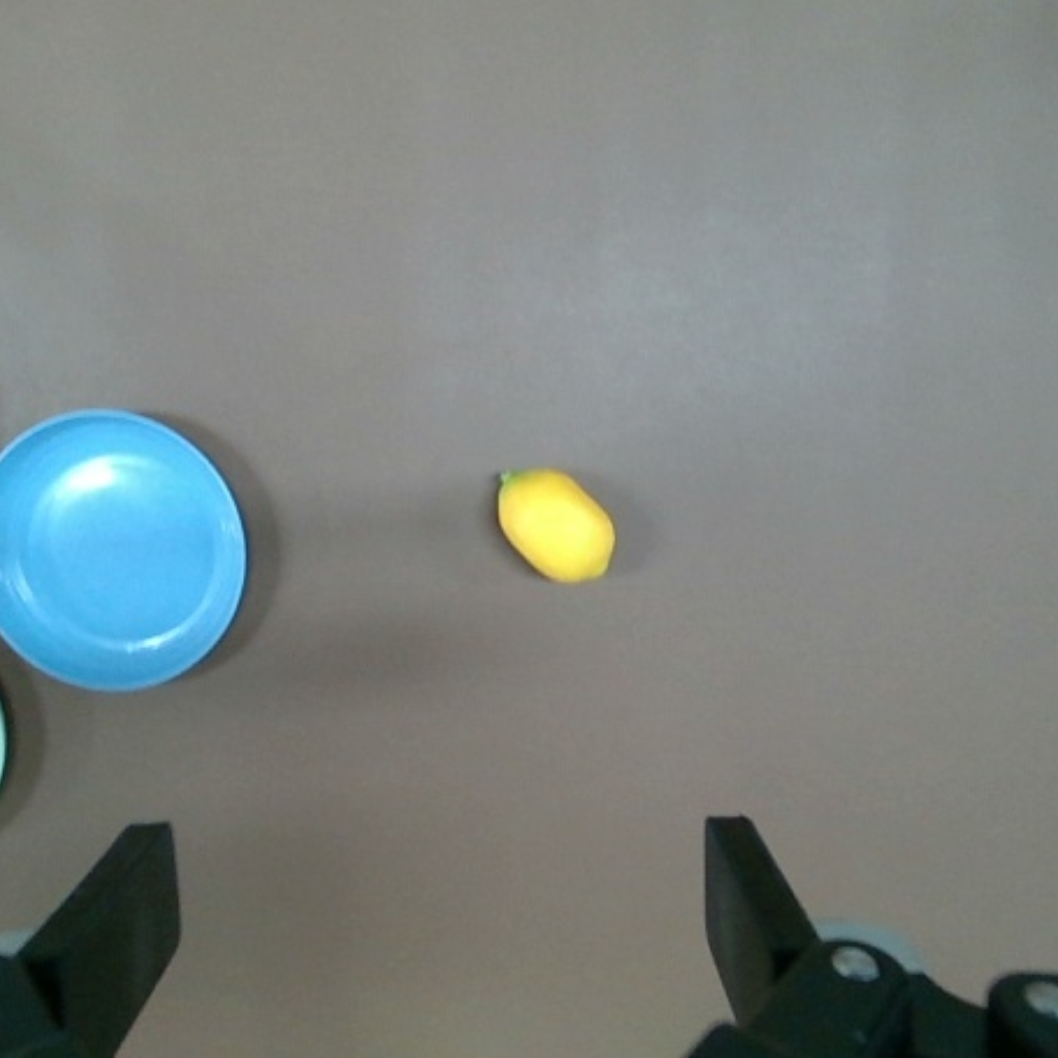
Which is the narrower of the two in the real world, the lemon or the blue plate at pixel (107,530)?
A: the blue plate
B: the lemon
Answer:
B
quick one: does the lemon move right or left to get to the blue plate at pixel (107,530)?
A: left
B: right
Answer:
A
